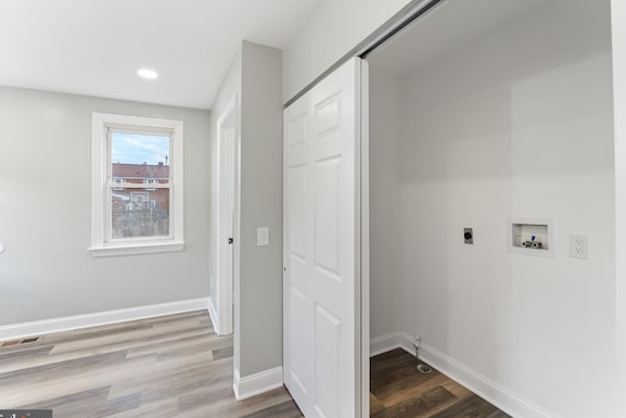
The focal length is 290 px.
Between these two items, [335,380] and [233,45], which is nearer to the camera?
[335,380]

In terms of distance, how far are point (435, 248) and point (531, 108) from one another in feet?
3.86

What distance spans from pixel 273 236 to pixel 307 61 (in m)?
1.18

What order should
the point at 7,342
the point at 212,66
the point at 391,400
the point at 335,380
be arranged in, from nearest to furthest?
the point at 335,380, the point at 391,400, the point at 212,66, the point at 7,342

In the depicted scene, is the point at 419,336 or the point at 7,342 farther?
the point at 7,342

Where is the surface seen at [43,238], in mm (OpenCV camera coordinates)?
(-2733, 295, 3052)

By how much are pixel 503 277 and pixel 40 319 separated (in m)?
4.25

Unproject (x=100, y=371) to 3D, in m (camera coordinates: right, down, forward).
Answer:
(-1.69, 1.30, 2.40)

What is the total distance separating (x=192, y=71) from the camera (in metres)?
2.51

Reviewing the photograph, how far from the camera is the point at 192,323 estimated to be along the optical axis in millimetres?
3266

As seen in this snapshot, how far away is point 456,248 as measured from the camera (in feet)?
7.09

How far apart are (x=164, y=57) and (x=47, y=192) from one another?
201 centimetres

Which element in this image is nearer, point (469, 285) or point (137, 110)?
point (469, 285)

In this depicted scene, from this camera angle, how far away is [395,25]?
42.9 inches

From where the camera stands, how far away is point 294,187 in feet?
6.27

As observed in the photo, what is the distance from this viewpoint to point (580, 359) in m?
1.49

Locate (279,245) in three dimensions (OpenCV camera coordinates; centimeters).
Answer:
(-24, 27, 210)

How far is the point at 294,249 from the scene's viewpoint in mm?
1937

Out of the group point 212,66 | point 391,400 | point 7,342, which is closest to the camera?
point 391,400

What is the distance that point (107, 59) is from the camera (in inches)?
90.6

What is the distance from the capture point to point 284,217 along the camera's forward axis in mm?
2071

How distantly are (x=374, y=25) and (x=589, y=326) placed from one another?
1.83 metres

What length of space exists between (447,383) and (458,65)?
2.36 meters
